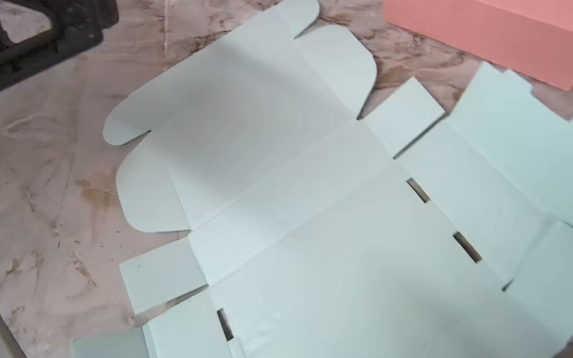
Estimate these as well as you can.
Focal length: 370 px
Prompt: From the camera, how far is the spot at pixel (x=506, y=205)?
A) 11.8 centimeters B) 37.0 centimeters C) 20.9 centimeters
Response: C)

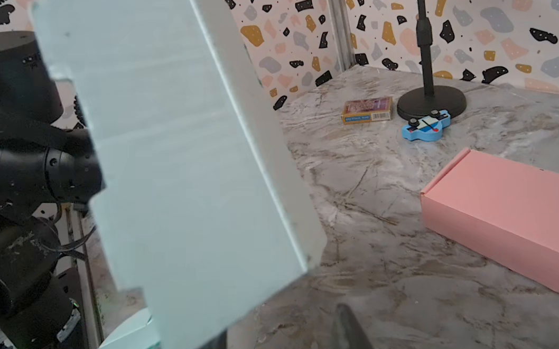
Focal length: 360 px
Prompt: From the camera, how far is the spot at pixel (x=437, y=23)?
A) 491.5 centimeters B) 134.5 centimeters C) 257.1 centimeters D) 70.4 centimeters
Response: D)

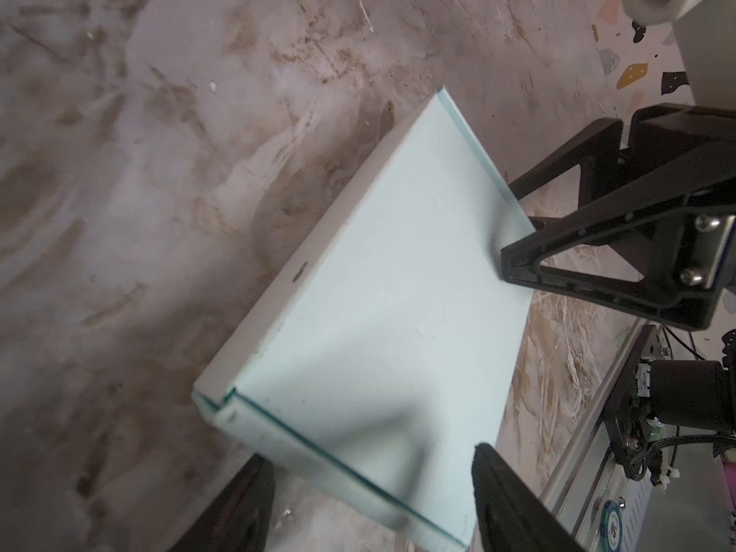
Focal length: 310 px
Prompt: From the camera, how far is the spot at pixel (x=642, y=415)?
A) 47.0 centimeters B) 30.6 centimeters
Response: B)

